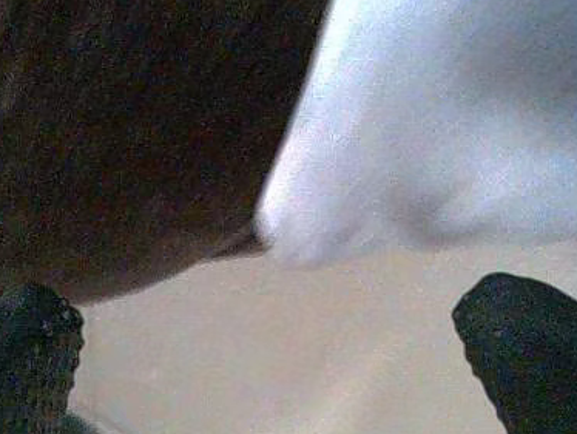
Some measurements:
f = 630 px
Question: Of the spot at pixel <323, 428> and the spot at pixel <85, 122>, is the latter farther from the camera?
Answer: no

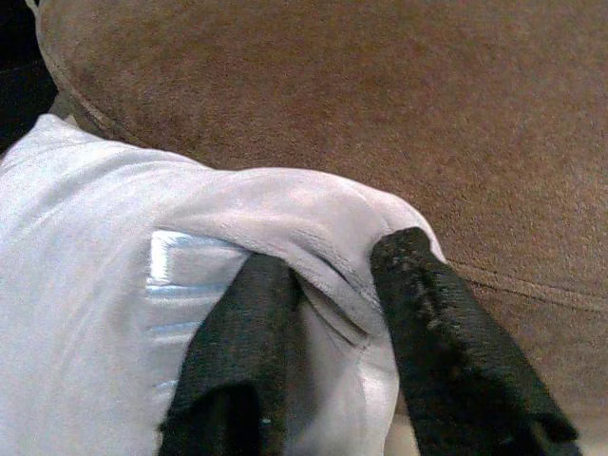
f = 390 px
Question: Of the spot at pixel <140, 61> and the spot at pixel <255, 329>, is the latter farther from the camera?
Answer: no

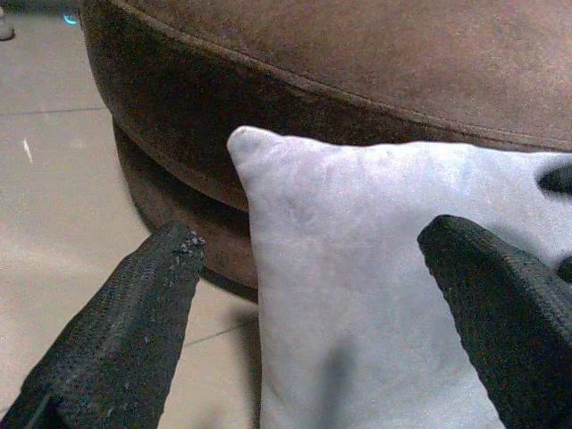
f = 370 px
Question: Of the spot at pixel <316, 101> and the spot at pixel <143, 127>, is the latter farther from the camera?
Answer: yes

